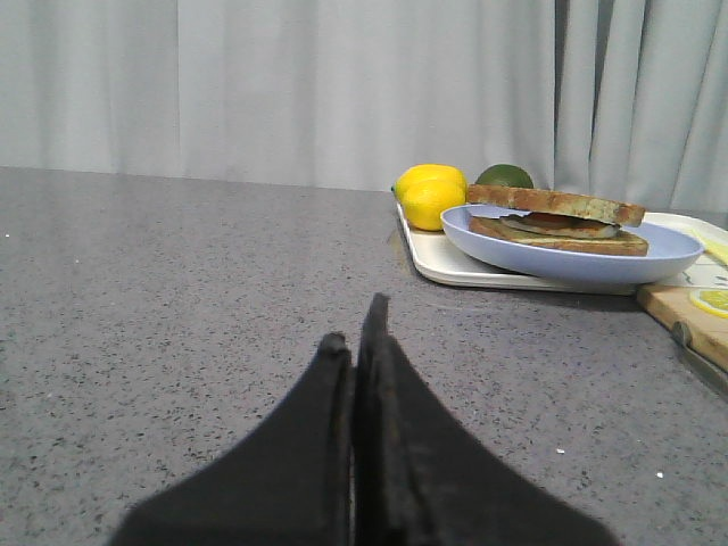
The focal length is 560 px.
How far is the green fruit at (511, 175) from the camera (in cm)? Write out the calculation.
Actual size ≈ 5.7 cm
Edges: (481, 173), (531, 177)
Apparent size = √((531 − 481)² + (177 − 173)²) = 50 px
Distance from the camera = focal length × actual size ÷ apparent size = 560 × 5.7 ÷ 50 = 63.8 cm
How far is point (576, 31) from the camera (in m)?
0.73
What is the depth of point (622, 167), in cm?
79.5
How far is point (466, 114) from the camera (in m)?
0.76
